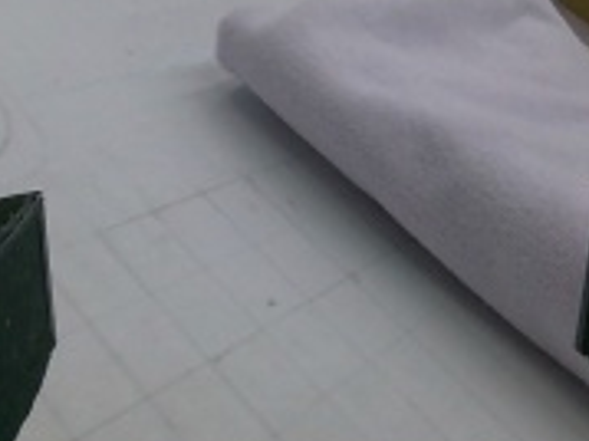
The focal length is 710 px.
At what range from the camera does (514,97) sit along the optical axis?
0.267 m

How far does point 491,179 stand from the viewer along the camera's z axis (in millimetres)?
207

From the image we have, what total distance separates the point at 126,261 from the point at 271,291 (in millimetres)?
41

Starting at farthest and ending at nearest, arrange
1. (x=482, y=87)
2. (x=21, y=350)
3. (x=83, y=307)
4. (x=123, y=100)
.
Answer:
(x=482, y=87) > (x=123, y=100) > (x=83, y=307) > (x=21, y=350)

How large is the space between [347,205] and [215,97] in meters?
0.065

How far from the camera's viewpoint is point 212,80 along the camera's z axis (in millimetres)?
267

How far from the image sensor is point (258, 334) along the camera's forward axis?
0.186 metres

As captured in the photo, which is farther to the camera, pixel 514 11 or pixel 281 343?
pixel 514 11

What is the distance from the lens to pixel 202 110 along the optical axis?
0.250 m

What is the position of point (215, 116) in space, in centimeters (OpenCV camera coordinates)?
(-2.8, -3.7, 25.1)

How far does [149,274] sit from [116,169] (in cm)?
4.2

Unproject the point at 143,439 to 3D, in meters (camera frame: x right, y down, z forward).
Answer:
(-0.033, 0.047, 0.152)

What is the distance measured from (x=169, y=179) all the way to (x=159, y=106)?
3.8 centimetres

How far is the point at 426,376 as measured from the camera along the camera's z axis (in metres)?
0.198

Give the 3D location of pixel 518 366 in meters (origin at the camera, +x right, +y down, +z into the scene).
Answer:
(0.065, 0.043, 0.216)

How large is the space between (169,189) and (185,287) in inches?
1.52

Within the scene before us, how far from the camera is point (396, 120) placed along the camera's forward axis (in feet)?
0.715

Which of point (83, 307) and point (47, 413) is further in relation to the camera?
point (83, 307)

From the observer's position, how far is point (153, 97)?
245 mm

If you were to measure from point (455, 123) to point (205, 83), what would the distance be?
0.097 metres

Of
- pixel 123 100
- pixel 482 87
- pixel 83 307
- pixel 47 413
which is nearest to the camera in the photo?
pixel 47 413

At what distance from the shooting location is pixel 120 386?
15.9 cm

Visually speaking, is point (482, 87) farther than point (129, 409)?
Yes
